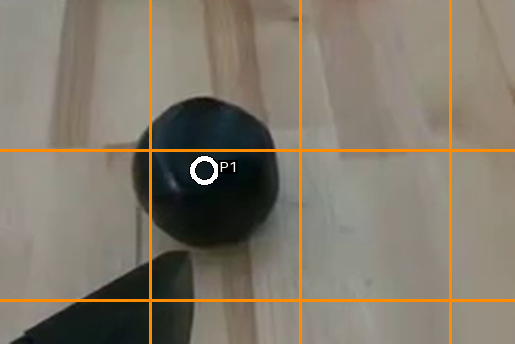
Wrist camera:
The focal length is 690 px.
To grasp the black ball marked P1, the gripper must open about 0.05 metres.
